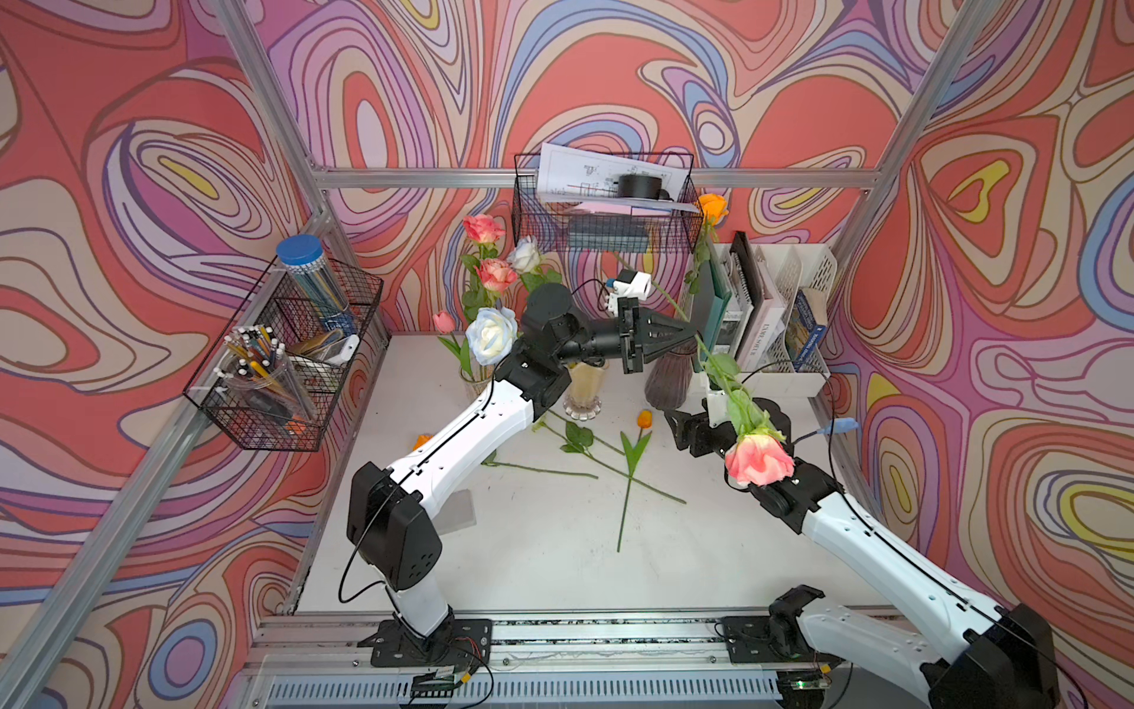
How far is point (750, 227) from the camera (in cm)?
103.2
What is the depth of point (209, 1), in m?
0.673
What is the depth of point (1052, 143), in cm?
59.7
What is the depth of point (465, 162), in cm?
91.2
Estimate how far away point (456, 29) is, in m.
0.744
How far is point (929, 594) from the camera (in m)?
0.438
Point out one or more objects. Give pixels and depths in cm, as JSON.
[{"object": "orange rose tall stem", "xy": [714, 209], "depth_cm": 87.6}, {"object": "blue lid pencil jar", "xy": [303, 255], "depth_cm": 71.5}, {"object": "white papers in basket", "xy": [566, 175], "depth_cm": 87.7}, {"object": "black tape roll", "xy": [647, 187], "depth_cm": 83.7}, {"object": "blue treehouse book", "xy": [804, 335], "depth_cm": 102.7}, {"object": "cup of pencils", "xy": [256, 366], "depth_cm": 58.4}]
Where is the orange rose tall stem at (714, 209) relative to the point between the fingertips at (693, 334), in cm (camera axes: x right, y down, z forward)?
12.4, -27.9, 29.1
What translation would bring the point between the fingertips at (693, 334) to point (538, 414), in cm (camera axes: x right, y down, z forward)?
-20.9, 10.7, -1.3
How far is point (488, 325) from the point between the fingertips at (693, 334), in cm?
28.6
